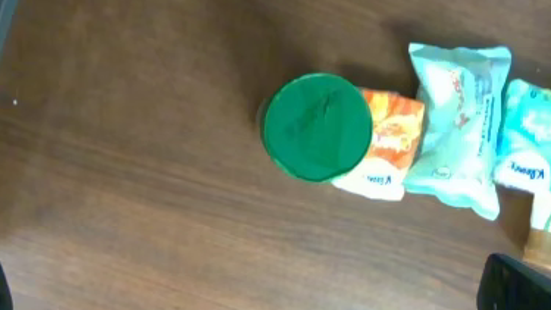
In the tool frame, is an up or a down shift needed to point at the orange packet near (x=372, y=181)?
down

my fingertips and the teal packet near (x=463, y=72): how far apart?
11.5 inches

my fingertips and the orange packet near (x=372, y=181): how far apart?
10.4 inches

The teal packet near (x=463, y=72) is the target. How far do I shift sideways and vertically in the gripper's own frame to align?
right by 6.0 inches, down by 1.9 inches

